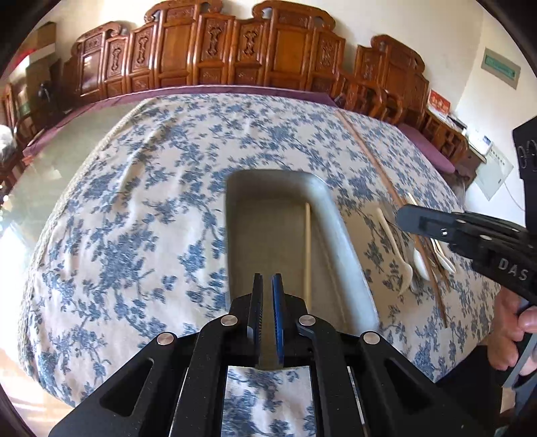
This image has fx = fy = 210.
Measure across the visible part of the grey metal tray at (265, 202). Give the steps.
Physical size ≈ 13.3 cm
Edge pixels: (229, 280), (348, 235)
Size in pixels = √((348 − 229)² + (280 − 235)²) = 127 px
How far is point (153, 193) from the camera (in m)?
0.268
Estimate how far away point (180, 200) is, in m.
0.266
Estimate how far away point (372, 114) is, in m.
0.741
